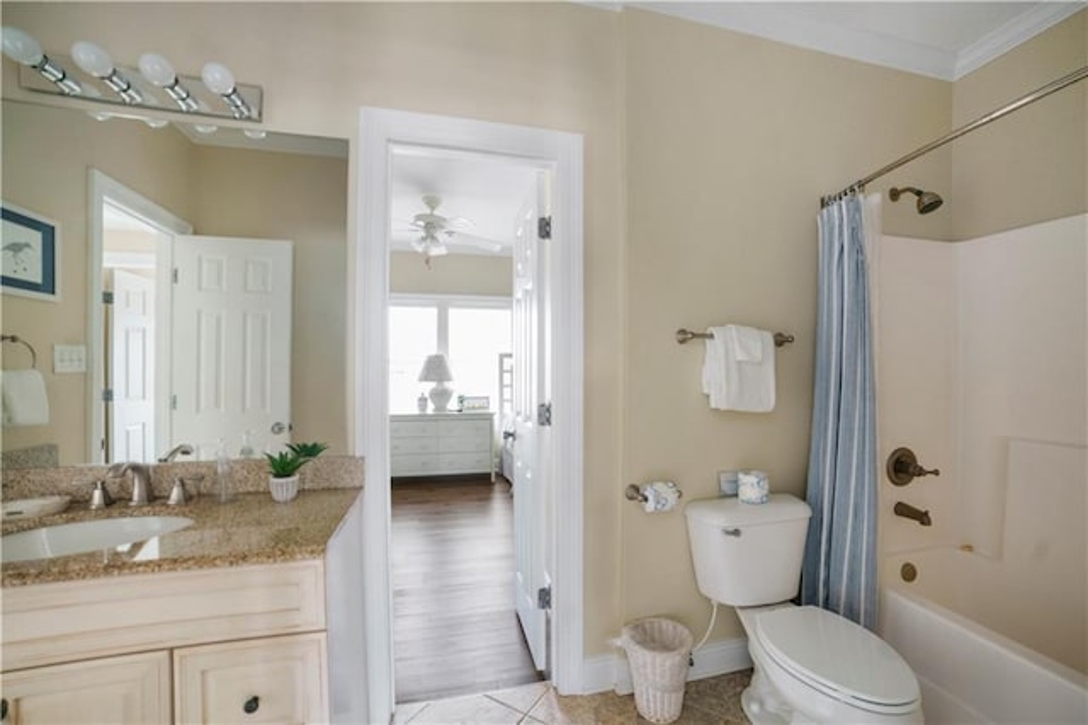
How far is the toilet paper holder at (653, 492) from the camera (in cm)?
156.9
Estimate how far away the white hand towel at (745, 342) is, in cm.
158.1
